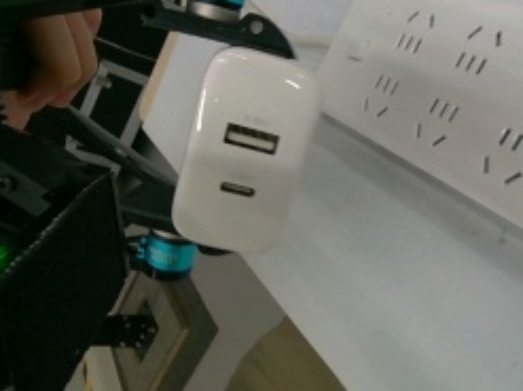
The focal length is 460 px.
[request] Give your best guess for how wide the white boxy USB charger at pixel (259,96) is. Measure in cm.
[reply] 2.7 cm.
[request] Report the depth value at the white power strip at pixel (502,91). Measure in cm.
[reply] 20.7 cm.
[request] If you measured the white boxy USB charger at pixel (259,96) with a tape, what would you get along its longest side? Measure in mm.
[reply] 48 mm.
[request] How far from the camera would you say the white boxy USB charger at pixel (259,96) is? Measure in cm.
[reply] 10.4 cm.
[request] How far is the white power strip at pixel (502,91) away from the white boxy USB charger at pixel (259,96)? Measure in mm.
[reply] 148 mm.
